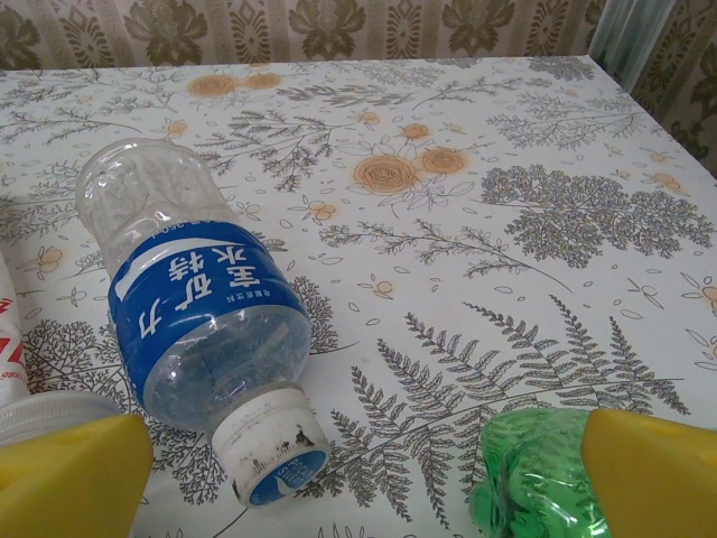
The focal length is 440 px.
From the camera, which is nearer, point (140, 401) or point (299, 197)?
point (140, 401)

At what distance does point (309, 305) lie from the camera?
0.208 m

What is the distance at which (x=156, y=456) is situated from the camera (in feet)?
0.527

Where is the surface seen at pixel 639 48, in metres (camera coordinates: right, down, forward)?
(0.265, -0.210, 0.413)

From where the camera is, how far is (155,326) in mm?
130

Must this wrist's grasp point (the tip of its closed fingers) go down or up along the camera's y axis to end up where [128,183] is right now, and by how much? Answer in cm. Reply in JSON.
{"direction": "up", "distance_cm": 7.0}

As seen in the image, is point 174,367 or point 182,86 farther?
point 182,86

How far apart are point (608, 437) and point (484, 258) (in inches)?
5.94

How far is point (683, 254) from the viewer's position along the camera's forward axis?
0.764ft

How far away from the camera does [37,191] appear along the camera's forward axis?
0.264 metres

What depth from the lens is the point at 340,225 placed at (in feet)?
0.805

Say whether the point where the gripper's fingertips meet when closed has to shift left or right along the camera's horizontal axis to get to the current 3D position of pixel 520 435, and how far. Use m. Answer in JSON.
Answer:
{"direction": "right", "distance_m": 0.044}

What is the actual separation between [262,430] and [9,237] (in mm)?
211

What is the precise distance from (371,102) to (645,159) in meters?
0.199

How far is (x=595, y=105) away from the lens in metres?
0.340

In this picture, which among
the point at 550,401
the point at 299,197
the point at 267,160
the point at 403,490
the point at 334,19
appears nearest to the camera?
the point at 403,490

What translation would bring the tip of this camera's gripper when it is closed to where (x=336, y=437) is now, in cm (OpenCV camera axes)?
(-1.1, 2.9, 7.3)

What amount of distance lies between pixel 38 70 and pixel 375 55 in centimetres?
30.0

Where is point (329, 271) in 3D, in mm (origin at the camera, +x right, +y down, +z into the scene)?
(-16, 2, 222)

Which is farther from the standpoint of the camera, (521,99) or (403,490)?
(521,99)

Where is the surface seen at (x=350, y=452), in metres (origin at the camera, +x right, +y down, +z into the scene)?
(-0.004, 0.069, 0.163)

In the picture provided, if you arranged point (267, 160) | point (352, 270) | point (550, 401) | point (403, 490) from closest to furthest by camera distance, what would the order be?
point (403, 490) < point (550, 401) < point (352, 270) < point (267, 160)

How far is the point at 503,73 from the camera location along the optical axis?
0.377 m

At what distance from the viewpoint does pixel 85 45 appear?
385 mm

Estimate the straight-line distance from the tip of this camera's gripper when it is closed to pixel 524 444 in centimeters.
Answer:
5.3

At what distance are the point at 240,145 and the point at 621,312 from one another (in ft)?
0.818

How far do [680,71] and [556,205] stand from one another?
0.804 feet
